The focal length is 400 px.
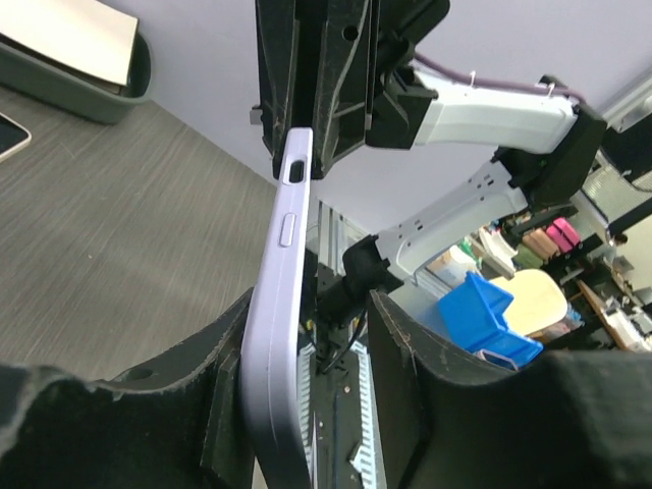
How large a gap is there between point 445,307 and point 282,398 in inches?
34.91

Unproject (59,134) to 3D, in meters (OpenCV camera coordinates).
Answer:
(-0.344, -0.144, 0.508)

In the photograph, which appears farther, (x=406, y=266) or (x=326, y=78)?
(x=406, y=266)

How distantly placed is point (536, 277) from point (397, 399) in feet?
7.409

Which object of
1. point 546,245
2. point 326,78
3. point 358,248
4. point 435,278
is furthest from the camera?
point 546,245

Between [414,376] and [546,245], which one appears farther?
[546,245]

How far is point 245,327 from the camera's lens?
10.3cm

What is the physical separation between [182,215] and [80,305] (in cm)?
20.8

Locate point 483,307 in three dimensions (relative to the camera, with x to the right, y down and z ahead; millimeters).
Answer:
(326, 126, 831)

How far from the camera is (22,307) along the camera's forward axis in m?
0.358

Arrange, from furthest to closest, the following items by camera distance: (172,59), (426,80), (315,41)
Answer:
(172,59)
(426,80)
(315,41)

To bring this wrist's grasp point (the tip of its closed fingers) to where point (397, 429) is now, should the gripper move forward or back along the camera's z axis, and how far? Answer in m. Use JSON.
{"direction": "back", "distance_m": 0.058}

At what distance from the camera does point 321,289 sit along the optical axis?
661mm

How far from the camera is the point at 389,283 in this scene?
0.558 metres

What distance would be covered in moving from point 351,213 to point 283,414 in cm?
83.3

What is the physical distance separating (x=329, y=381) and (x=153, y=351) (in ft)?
0.798

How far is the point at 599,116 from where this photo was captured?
409 millimetres

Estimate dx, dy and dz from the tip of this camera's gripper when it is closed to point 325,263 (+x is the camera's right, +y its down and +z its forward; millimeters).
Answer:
(1, 13, 593)

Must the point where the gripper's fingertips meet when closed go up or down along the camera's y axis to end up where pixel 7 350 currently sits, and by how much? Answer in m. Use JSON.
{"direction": "down", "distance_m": 0.069}

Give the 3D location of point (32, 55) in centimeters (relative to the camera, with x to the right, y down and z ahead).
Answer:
(-36.6, -23.7, 49.1)

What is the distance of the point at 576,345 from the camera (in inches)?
119.79

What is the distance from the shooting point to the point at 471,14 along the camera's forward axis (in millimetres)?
649

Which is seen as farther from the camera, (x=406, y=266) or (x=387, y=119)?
(x=406, y=266)

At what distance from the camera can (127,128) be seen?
60.6cm

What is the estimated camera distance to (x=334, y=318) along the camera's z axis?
0.618 meters

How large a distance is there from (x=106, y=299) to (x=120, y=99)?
0.939 feet

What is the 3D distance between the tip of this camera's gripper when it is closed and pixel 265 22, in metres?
0.148
